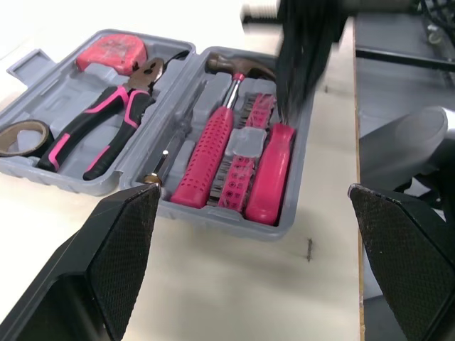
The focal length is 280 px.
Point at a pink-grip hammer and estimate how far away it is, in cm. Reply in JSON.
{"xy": [212, 143], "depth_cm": 21.7}
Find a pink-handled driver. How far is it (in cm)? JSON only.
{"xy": [274, 170], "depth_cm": 20.3}
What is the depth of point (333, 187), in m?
0.216
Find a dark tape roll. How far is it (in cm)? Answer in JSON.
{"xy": [18, 137], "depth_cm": 22.2}
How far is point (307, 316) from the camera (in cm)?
15.8
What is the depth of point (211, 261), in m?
0.174
